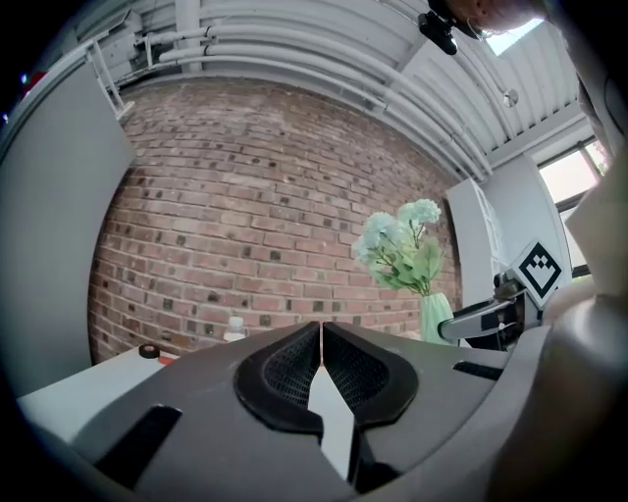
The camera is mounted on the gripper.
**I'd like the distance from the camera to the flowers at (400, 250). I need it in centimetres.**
About 21.9 centimetres

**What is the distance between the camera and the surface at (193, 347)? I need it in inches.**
About 14.4 inches

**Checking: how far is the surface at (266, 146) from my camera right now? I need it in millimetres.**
About 606 millimetres

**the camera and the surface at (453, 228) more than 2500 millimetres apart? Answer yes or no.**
No

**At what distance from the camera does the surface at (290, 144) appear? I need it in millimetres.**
About 653 millimetres

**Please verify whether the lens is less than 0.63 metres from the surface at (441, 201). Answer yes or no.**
No

